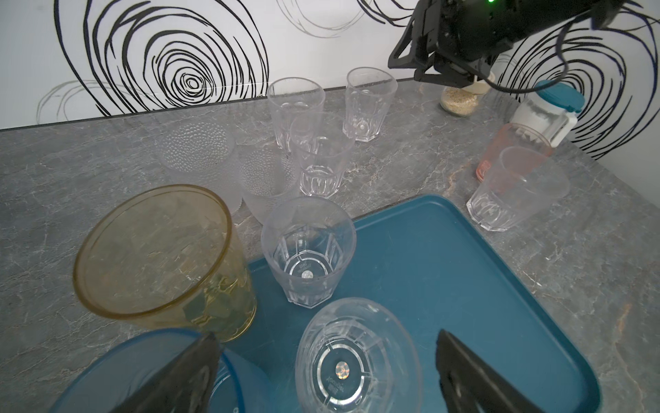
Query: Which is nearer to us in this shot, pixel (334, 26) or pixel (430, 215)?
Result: pixel (430, 215)
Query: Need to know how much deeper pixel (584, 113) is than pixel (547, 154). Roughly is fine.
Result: 172 millimeters
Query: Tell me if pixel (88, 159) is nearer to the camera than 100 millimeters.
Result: no
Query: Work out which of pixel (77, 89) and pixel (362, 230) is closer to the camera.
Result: pixel (362, 230)
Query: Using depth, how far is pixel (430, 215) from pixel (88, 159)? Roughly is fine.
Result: 518 millimeters
